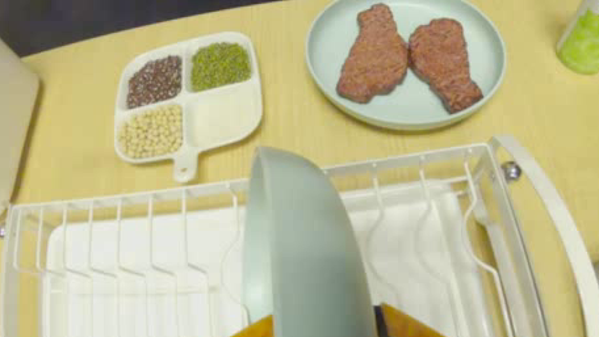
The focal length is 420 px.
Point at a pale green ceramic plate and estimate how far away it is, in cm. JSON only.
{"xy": [409, 108], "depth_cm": 40.7}
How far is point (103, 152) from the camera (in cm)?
40.1
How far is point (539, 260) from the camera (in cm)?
31.2
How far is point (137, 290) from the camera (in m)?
0.311
